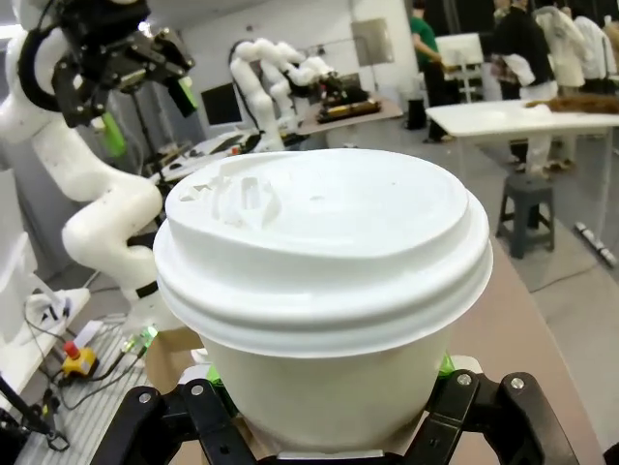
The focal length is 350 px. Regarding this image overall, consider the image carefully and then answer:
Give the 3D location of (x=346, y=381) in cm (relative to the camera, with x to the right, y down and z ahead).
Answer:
(0.8, 3.0, 7.2)

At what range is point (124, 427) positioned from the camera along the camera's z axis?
2.90 inches

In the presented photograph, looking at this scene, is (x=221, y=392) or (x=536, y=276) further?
(x=536, y=276)

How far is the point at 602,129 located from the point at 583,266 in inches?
34.89

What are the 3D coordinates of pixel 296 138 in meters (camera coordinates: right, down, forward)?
(-0.088, -0.694, 2.319)

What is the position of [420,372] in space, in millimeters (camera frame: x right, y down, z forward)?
(28, 33, 81)

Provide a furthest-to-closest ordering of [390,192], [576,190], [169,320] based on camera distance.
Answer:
[576,190], [169,320], [390,192]

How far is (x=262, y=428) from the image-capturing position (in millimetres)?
92

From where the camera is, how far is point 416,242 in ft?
0.21

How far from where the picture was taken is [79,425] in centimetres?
61.2

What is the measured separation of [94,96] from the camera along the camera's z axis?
0.24m

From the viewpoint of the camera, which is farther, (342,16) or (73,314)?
(342,16)

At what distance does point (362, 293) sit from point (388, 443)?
0.06 metres

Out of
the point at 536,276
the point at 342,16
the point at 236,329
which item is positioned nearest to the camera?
the point at 236,329

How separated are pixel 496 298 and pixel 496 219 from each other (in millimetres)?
2095

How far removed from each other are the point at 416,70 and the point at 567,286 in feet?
15.96

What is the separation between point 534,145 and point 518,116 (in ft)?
4.71

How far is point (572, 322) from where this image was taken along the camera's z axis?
1344 mm

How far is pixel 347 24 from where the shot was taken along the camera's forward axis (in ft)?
16.21

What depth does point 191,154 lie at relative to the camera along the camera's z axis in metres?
2.53

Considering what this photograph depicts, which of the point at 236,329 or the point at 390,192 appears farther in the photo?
the point at 390,192

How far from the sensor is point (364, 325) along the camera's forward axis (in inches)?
2.44

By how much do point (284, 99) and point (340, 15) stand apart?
340.1cm
